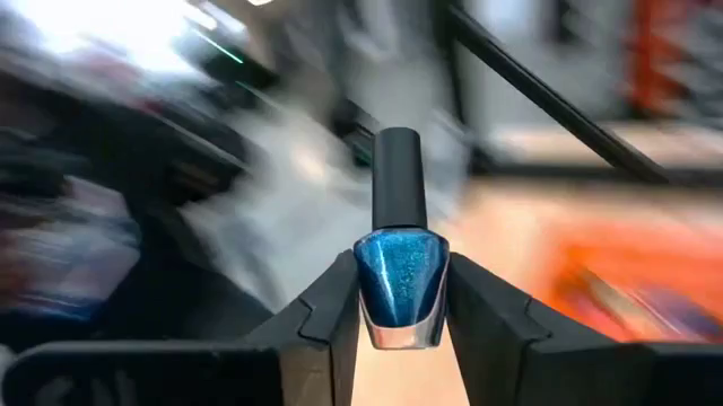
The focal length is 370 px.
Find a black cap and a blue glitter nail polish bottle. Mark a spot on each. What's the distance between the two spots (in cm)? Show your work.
Black cap: pixel (398, 179), depth ≈ 10.3 cm
Blue glitter nail polish bottle: pixel (402, 276), depth ≈ 9.0 cm
Difference in the image plane ≈ 2.5 cm
Depth difference = 10.3 - 9.0 = 1.3 cm
Total distance = √(difference in the image plane² + depth difference²) = √(2.5² + 1.3²) = 2.8 cm
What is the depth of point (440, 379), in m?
0.304
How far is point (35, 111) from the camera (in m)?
0.556
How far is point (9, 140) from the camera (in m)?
0.530
